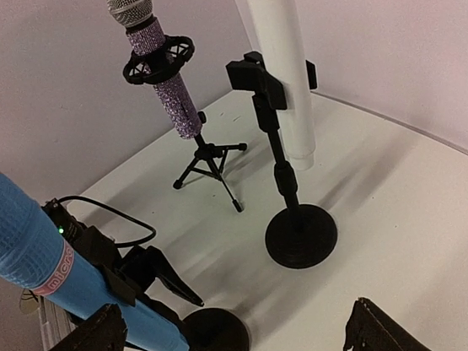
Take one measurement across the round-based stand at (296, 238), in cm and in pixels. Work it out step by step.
Physical size ≈ 10.7 cm
Opposite edges: (266, 247), (335, 227)
Size in the image = √((335 - 266)² + (247 - 227)²) = 72 px
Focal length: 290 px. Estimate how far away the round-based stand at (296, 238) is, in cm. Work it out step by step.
Depth = focal length · physical size / size in the image = 290 · 10.7 / 72 = 43.1 cm
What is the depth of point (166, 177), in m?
0.66
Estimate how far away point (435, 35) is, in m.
0.37
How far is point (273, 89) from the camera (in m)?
0.22
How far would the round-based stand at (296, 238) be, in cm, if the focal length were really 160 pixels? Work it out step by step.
Depth = focal length · physical size / size in the image = 160 · 10.7 / 72 = 23.8 cm
